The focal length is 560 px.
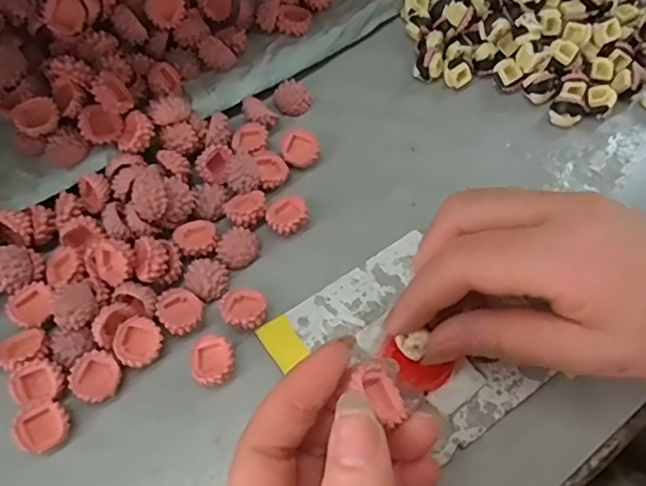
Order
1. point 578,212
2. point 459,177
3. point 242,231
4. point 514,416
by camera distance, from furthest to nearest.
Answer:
1. point 459,177
2. point 242,231
3. point 514,416
4. point 578,212

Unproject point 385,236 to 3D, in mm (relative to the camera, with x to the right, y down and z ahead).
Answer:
(31, -3, 276)

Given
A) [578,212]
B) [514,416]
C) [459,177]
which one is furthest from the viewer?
[459,177]

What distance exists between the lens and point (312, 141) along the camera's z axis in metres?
0.29

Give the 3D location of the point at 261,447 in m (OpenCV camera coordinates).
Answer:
(-0.020, 0.065, 0.180)

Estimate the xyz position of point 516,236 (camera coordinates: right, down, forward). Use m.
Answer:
(0.068, -0.002, 0.198)

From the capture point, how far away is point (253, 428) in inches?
7.16

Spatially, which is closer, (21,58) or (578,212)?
(578,212)

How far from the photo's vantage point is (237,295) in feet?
0.83

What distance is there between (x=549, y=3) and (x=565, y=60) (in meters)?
0.04

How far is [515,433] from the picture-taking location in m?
0.23

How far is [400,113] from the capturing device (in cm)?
31.3

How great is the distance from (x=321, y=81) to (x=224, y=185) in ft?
0.28

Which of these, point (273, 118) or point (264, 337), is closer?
point (264, 337)

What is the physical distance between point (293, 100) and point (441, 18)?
10.2 cm

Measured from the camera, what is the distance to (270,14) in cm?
30.8

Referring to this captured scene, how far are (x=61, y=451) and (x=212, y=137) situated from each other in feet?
0.51

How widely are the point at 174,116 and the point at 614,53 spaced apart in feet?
0.80

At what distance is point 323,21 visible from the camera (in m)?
0.32

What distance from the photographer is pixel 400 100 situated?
0.32 m

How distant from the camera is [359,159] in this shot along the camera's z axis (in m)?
0.30

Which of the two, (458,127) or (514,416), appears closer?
(514,416)

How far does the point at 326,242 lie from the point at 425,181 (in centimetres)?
6.3
